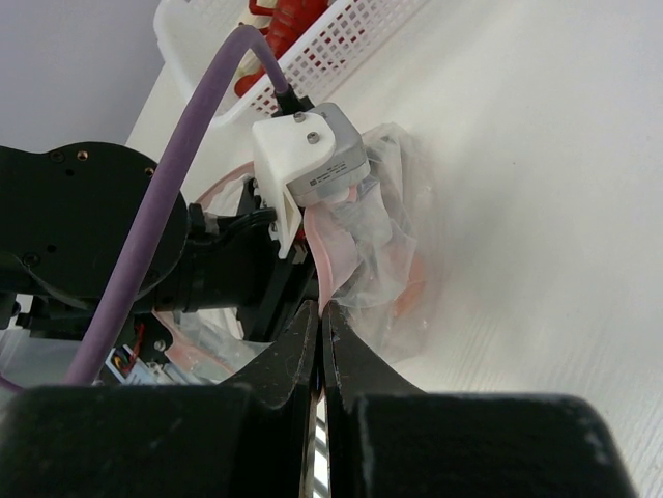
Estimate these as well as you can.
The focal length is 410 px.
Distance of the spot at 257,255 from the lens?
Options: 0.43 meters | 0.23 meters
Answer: 0.23 meters
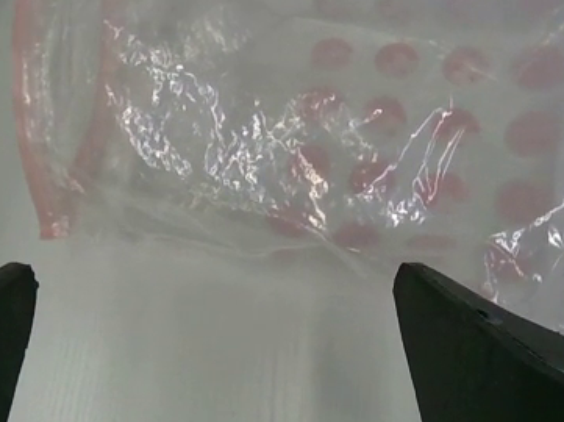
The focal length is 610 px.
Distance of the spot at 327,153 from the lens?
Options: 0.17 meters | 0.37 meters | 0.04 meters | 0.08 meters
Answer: 0.37 meters
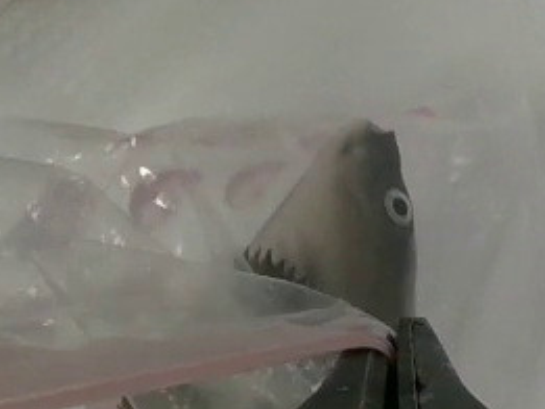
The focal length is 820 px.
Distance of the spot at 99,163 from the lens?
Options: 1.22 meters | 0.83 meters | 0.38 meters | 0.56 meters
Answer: 0.38 meters
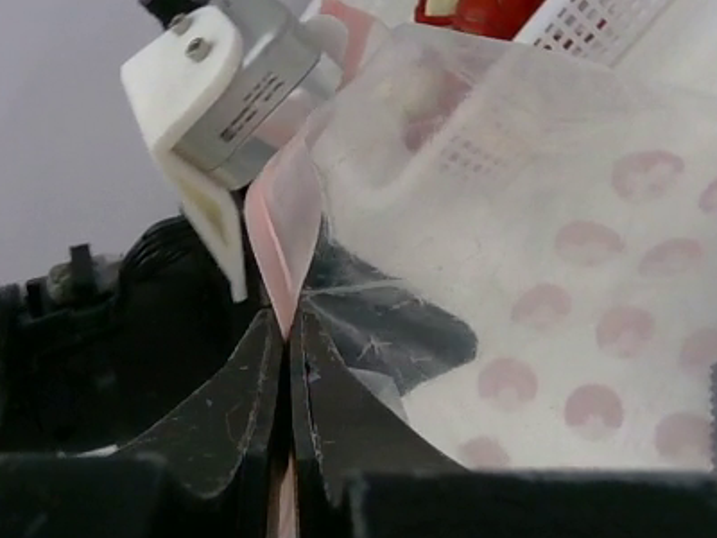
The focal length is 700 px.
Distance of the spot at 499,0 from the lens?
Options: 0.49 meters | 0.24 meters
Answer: 0.49 meters
